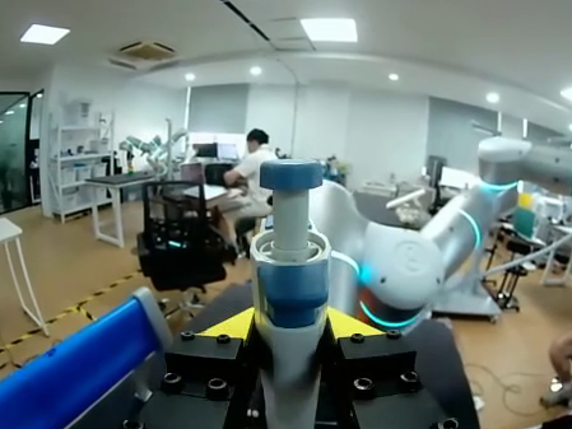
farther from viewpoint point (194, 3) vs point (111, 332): point (194, 3)
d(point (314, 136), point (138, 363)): 17.2 feet
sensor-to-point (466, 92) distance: 11.5 feet
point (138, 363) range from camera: 0.8 feet
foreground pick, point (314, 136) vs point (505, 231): point (505, 231)
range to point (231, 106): 18.4 feet
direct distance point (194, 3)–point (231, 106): 12.1 feet
